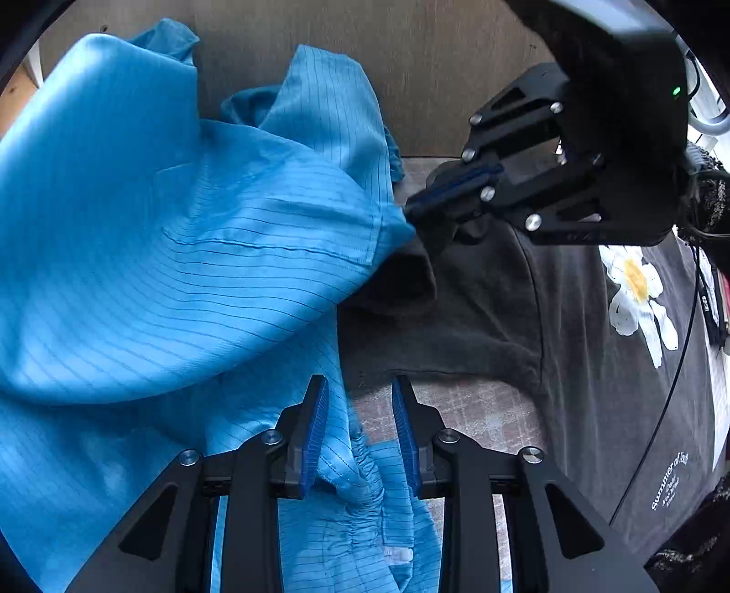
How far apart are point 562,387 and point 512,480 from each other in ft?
0.525

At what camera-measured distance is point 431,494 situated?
0.064 metres

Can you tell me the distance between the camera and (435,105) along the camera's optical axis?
0.231 meters

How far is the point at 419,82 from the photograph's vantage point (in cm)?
20.4

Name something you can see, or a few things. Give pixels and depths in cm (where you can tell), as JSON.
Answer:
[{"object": "dark grey T-shirt", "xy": [570, 319], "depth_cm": 19.2}, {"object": "dark knit sleeve", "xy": [712, 201]}, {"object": "blue pinstriped garment", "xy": [183, 274]}, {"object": "thin black cable", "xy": [677, 371]}]

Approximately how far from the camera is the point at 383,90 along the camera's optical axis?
20.8cm

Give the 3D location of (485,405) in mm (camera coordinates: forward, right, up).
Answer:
(169, 84, -66)

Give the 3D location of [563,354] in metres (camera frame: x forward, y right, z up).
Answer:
(0.182, 0.162, -0.037)

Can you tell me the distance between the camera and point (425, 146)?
0.275 m

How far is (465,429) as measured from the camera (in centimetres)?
16.3

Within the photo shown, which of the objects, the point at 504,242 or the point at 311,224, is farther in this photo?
the point at 504,242

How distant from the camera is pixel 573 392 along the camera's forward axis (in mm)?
172

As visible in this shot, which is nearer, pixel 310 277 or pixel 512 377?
pixel 310 277

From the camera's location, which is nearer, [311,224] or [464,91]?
[311,224]

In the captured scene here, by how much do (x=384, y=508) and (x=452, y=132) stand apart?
0.357 metres

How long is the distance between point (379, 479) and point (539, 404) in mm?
126

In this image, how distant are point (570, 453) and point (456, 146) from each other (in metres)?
0.337

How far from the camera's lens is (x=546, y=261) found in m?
0.209
